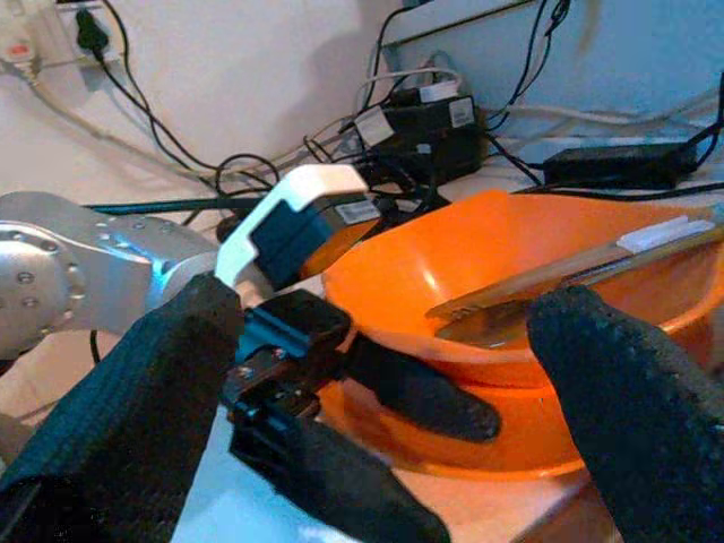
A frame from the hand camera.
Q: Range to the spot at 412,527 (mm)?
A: about 108 millimeters
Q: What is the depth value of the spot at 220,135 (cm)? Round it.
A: about 66 centimeters
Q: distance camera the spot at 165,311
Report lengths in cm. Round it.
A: about 8 centimeters
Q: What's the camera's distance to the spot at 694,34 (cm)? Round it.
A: about 40 centimeters
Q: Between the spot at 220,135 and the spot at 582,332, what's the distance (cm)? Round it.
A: about 66 centimeters
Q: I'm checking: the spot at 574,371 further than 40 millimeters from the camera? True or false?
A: true
